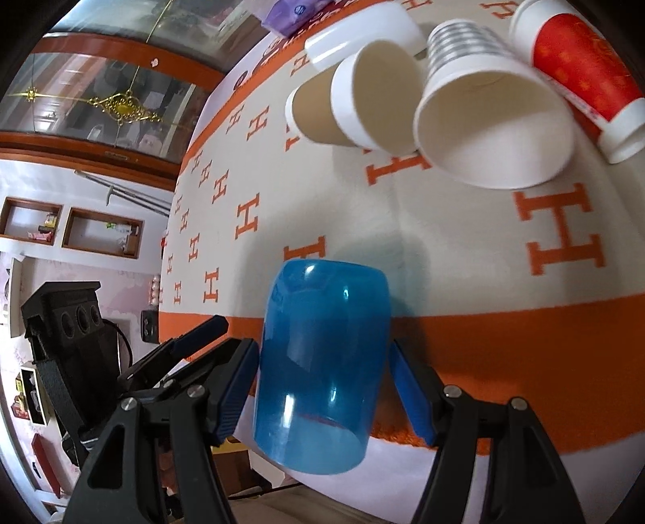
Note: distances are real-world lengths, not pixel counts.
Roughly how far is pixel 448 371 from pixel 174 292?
0.473m

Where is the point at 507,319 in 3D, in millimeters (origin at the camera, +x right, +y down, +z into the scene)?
(86, 19, 91)

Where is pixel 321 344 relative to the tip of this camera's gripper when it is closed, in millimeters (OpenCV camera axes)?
(-2, -10, -33)

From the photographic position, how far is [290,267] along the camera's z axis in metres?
0.115

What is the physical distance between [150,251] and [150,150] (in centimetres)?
72.6

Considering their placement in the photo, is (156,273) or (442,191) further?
(156,273)

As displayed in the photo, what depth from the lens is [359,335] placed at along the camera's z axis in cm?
9.9

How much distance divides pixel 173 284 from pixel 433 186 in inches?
19.13

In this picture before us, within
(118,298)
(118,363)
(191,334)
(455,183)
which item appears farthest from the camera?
(118,298)

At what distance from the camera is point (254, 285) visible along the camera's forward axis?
8.90 inches

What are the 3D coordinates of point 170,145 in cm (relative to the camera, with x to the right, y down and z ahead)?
(-77.7, -67.1, 94.3)

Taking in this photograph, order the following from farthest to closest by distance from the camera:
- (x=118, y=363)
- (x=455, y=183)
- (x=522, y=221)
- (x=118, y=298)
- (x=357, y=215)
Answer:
(x=118, y=298), (x=118, y=363), (x=357, y=215), (x=455, y=183), (x=522, y=221)

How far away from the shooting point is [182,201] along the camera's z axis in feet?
1.556

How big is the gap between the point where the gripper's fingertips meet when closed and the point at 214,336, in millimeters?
119

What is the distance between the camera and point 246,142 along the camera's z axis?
28.8cm

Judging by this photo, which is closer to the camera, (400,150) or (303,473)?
(400,150)

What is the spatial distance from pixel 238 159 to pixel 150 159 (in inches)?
43.84

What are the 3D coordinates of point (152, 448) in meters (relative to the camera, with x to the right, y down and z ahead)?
(-0.060, 0.059, 0.054)

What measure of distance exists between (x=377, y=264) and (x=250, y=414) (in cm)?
19.5

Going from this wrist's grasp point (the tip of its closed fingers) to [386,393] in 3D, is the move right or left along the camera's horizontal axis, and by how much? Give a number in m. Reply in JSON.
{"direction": "right", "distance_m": 0.035}

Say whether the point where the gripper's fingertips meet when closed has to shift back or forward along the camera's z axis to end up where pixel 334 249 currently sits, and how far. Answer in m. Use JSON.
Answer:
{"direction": "forward", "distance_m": 0.037}

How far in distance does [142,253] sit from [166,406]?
1.738 m

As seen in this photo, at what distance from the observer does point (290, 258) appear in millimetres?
195

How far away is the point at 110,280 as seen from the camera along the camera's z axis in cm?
116.8

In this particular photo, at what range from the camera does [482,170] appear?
0.095m

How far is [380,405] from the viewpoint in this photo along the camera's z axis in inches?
5.06

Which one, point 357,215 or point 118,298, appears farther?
point 118,298
